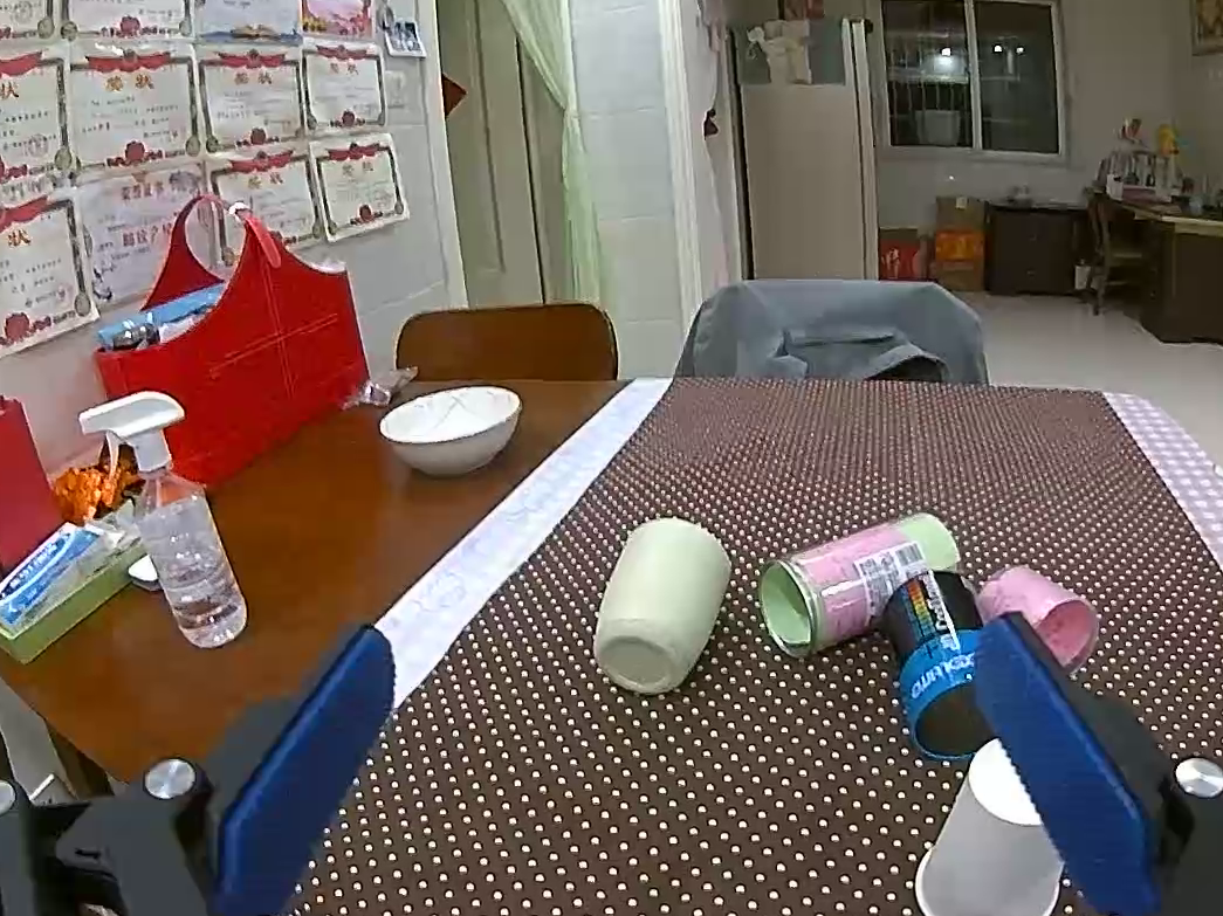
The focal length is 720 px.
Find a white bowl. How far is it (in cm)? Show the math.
Position in the image: (430, 439)
Opposite edges: (389, 443), (516, 421)
Size in the image = √((516 - 389)² + (443 - 421)²) = 129 px
True size ≈ 14.6 cm
Distance from the camera = focal length × true size / size in the image = 720 × 14.6 / 129 = 81.5 cm
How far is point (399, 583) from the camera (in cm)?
57.9
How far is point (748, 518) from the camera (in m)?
0.645
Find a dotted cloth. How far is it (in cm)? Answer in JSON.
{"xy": [658, 899], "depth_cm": 29.2}
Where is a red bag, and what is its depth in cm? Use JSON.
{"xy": [274, 355], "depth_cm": 89.4}
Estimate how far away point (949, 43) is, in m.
4.393
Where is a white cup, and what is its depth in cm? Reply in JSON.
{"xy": [989, 877], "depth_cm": 23.6}
